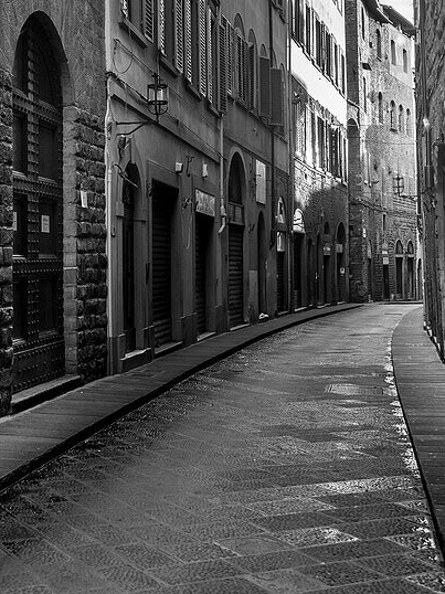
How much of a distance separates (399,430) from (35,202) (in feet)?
12.2

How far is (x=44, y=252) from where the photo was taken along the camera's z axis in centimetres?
942

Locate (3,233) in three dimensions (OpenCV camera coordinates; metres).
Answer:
(-1.70, -0.49, 7.87)

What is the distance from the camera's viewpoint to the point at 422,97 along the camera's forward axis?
18326 mm

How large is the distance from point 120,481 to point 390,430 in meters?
2.74

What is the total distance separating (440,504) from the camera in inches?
206

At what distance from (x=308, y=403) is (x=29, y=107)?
3.69 meters

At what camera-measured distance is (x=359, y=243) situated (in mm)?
39101

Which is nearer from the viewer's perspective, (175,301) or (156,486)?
(156,486)

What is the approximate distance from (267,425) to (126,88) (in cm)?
507

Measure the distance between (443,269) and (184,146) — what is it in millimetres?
4178

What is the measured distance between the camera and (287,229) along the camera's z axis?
25.8m

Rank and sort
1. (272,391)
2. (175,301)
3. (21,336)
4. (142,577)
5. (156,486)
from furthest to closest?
1. (175,301)
2. (272,391)
3. (21,336)
4. (156,486)
5. (142,577)

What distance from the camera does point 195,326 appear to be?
16214 millimetres

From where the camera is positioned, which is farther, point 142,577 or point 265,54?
point 265,54

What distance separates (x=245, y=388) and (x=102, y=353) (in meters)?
1.55

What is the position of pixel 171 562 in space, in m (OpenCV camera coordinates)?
(-0.22, 1.10, 4.40)

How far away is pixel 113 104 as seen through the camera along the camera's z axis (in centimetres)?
1113

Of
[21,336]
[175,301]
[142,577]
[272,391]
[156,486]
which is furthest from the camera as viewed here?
[175,301]

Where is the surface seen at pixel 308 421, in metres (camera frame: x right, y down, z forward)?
(0.69, 0.99, 8.45)

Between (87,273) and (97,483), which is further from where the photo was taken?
(87,273)

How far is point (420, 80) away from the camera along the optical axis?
18.9 metres

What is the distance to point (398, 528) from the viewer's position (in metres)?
5.02
